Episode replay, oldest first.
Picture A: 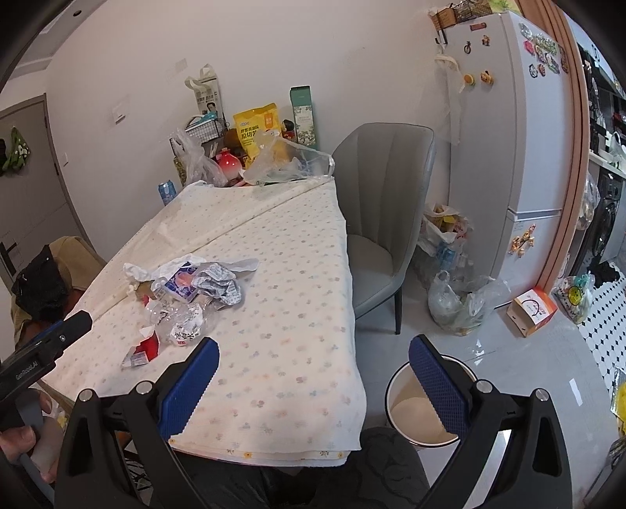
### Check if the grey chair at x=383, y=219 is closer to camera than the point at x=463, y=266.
yes

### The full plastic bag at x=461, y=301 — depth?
I'd estimate 930mm.

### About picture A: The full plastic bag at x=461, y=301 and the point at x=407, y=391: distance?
About 543mm.

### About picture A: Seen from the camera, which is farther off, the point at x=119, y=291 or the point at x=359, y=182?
My answer is the point at x=359, y=182.

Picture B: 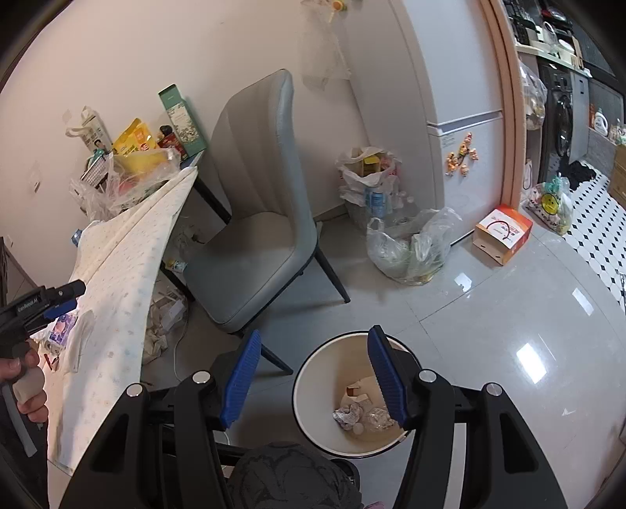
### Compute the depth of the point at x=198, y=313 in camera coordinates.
Approximately 1283mm.

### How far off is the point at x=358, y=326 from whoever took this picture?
The camera is 908mm from the point at x=358, y=326.

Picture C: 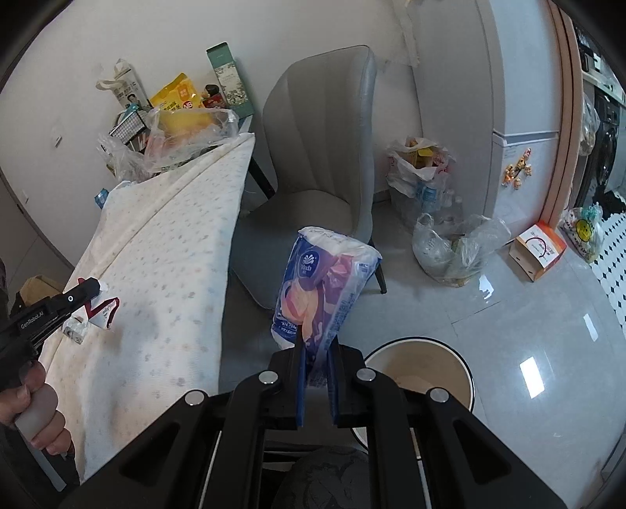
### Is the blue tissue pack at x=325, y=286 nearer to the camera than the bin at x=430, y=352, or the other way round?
The blue tissue pack sits closer.

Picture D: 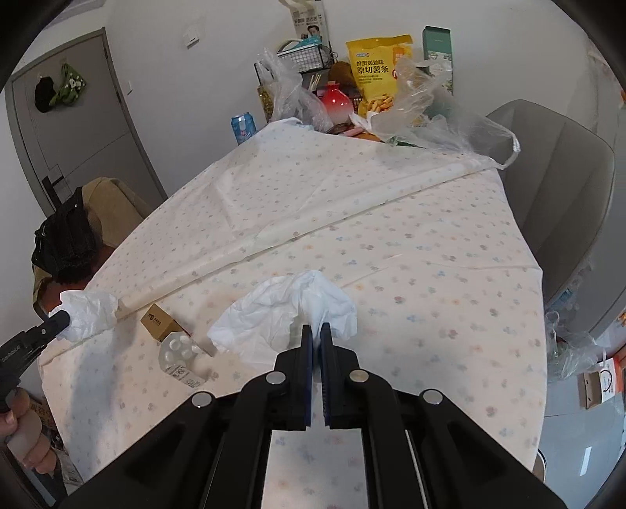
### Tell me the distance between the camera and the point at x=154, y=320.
About 191mm.

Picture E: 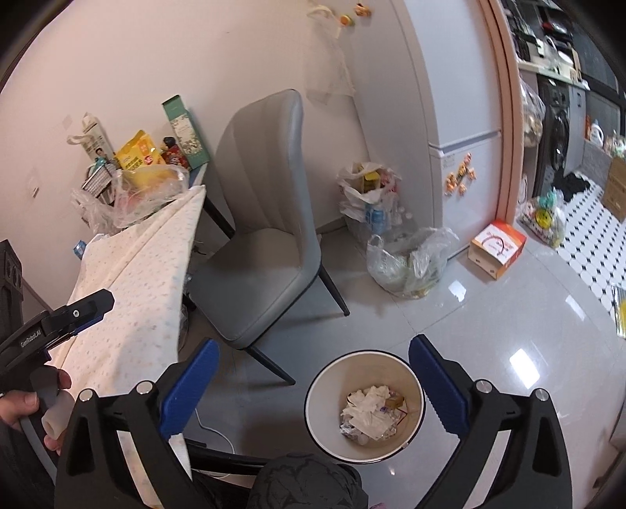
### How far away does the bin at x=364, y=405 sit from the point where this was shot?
Around 574mm.

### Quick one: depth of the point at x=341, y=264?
It's roughly 1257mm from the lens.

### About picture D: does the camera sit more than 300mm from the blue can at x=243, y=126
yes

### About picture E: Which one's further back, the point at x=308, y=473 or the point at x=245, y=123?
Probably the point at x=245, y=123.

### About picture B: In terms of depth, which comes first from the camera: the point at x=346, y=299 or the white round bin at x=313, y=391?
The white round bin at x=313, y=391.

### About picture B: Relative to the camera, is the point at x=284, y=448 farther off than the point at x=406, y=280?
no

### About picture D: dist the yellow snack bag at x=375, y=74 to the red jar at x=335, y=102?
My estimate is 149mm.

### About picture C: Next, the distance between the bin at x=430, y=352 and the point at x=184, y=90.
~1033mm

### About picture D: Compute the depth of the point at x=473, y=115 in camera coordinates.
It's roughly 293mm from the lens.

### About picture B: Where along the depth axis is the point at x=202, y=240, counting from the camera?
1273mm.

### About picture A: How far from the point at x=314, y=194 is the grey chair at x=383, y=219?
Roughly 343mm.

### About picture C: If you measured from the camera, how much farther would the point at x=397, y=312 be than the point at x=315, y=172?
The point at x=397, y=312 is 137mm farther back.

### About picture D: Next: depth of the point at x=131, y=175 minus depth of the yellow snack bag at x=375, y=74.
The point at x=131, y=175 is 784mm farther back.

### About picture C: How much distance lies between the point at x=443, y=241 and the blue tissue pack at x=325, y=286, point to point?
Just about 837mm.

